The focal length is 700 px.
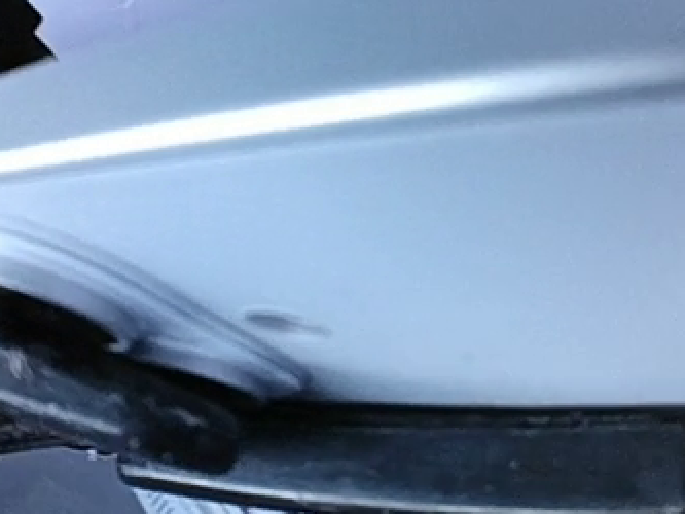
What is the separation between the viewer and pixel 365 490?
62 mm

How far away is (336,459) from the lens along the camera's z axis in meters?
0.06

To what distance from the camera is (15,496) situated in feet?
2.43

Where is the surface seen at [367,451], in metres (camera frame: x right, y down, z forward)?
(0.002, 0.018, 0.063)

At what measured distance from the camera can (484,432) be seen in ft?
0.20

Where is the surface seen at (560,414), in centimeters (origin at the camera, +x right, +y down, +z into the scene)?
(1.8, 1.4, 5.7)

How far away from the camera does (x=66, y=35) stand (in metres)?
0.72

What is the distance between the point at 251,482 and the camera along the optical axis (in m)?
0.07

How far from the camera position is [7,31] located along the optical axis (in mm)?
115

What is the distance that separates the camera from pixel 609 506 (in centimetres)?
5.4

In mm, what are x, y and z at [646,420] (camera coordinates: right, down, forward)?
(26, 15, 55)

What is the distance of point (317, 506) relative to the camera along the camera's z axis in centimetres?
6.4
